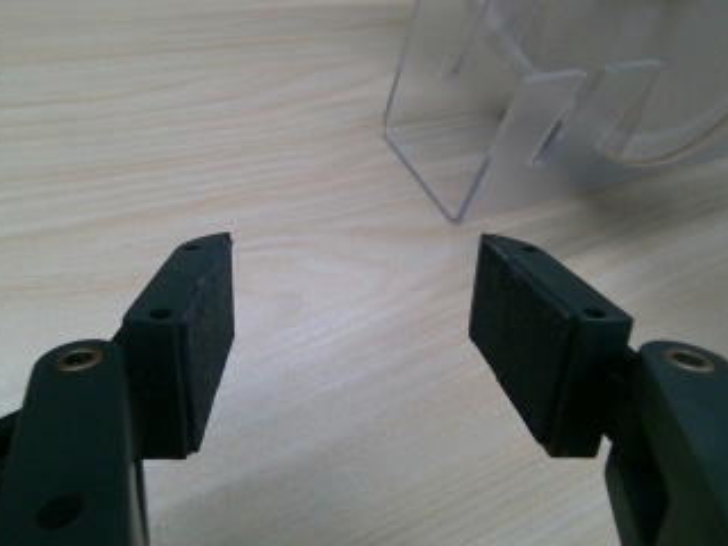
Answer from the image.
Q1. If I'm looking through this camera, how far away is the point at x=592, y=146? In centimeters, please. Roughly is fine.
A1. about 21 centimeters

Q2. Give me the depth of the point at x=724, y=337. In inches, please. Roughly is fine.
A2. about 8 inches

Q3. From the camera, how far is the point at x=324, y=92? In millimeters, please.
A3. about 257 millimeters

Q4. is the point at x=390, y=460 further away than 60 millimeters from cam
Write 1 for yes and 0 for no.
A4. 1

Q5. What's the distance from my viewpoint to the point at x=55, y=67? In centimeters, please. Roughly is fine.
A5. about 23 centimeters

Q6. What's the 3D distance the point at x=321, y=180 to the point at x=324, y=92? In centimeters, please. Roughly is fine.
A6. about 7 centimeters

